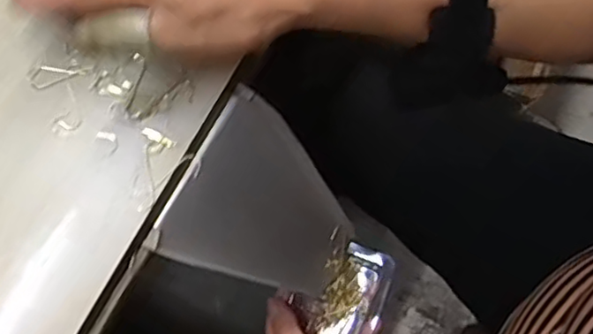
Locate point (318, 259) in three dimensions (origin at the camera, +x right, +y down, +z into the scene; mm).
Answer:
(16, 70, 483)

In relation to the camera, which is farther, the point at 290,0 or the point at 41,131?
the point at 41,131

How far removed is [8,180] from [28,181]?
1.3cm

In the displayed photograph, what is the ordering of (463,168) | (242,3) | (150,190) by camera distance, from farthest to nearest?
1. (463,168)
2. (150,190)
3. (242,3)

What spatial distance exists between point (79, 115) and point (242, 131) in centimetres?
10.1

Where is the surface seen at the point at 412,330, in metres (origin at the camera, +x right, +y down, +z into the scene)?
(0.199, 0.280, 1.085)

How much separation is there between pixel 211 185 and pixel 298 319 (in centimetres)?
14.5

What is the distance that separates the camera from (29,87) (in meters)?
0.391

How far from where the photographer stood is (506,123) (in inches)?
23.76

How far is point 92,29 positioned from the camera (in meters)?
0.337

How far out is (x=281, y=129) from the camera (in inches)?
16.94

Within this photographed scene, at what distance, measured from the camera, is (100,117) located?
15.29 inches

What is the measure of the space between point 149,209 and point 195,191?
34 millimetres

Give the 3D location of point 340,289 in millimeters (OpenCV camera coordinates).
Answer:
(34, 96, 499)

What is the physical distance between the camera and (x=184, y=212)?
395 millimetres

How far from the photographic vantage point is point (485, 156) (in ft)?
2.044

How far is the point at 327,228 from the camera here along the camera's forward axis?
0.482 meters

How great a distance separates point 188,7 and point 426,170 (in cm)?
37.3

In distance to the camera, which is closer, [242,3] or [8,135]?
[242,3]

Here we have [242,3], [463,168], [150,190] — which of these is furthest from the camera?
[463,168]

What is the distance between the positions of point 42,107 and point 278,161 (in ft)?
0.509

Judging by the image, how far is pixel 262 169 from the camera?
1.420 feet

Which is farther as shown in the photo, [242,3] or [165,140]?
[165,140]
